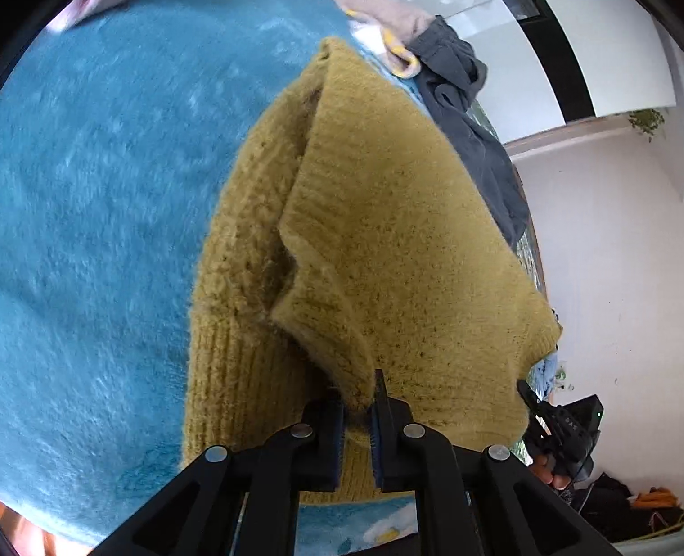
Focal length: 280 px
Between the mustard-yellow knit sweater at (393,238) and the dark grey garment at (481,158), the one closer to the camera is the mustard-yellow knit sweater.
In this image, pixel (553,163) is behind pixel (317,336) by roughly 89.0 in.
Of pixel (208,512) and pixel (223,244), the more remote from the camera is pixel (223,244).
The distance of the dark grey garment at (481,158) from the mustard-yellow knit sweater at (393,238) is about 14.8 in.
